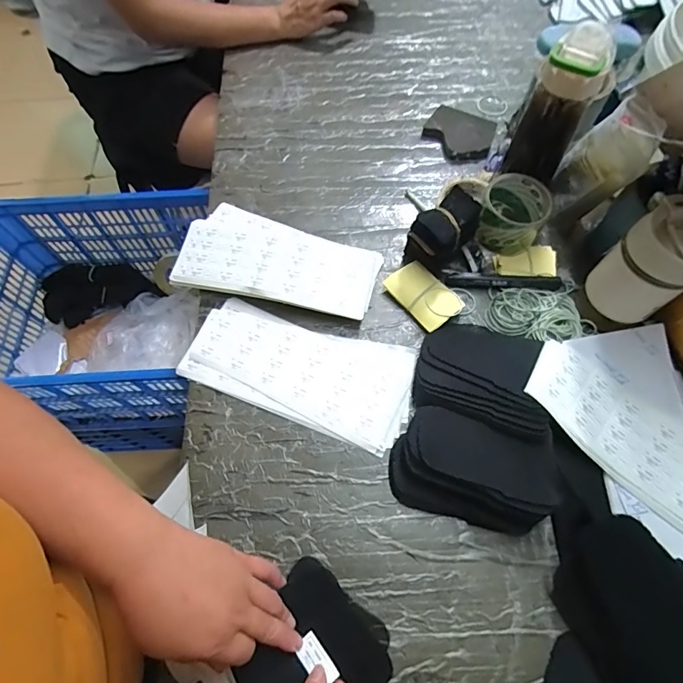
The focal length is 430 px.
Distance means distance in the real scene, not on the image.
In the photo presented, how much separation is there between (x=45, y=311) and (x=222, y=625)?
1.007m

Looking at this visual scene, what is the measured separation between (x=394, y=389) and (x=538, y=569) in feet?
0.768

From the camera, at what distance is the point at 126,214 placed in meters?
0.911

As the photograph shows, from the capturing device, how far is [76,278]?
1037 millimetres

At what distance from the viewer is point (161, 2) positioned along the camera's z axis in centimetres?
69.9

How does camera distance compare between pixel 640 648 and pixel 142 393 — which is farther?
pixel 142 393

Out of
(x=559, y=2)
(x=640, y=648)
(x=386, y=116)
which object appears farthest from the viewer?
(x=559, y=2)

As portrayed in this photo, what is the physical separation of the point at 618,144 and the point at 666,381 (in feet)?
0.911

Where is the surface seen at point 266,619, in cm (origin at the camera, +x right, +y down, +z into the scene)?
(-6.1, 22.6, 34.8)

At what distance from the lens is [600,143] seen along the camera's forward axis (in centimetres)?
49.8

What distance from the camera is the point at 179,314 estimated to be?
1056mm

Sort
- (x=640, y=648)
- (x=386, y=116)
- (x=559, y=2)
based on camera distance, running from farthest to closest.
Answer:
(x=559, y=2) > (x=386, y=116) > (x=640, y=648)

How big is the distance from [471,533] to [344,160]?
0.552 meters

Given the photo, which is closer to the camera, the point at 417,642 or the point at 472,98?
the point at 417,642

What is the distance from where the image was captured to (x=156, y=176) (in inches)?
39.50

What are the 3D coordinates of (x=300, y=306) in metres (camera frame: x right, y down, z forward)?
(-0.052, -0.045, 0.541)

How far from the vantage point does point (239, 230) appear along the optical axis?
58.8cm

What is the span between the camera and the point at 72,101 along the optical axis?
1725 mm

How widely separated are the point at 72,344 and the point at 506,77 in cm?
109.4

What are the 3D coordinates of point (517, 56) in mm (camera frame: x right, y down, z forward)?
(317, -512, 769)

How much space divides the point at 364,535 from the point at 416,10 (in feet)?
3.062

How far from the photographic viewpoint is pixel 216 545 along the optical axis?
0.350 meters
